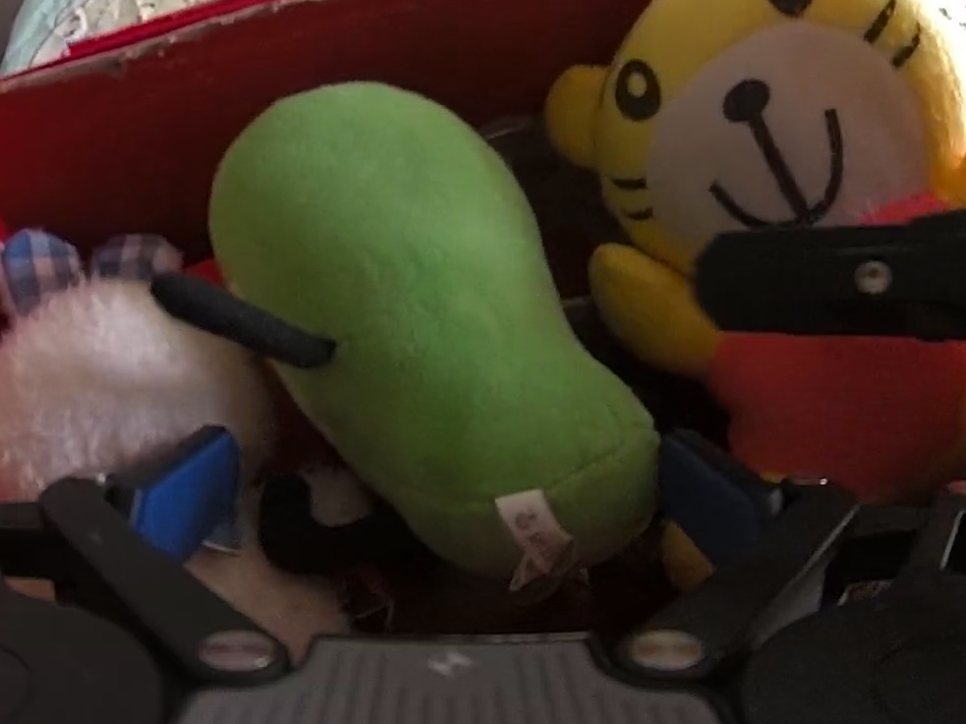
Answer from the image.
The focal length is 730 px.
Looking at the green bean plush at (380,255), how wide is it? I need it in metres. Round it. Somewhere near 0.07 metres.
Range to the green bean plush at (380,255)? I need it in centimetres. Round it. I'd say 15 centimetres.
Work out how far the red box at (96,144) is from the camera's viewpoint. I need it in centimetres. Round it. That's 20 centimetres.
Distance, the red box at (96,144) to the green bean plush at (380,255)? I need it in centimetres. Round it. Estimated: 12 centimetres.
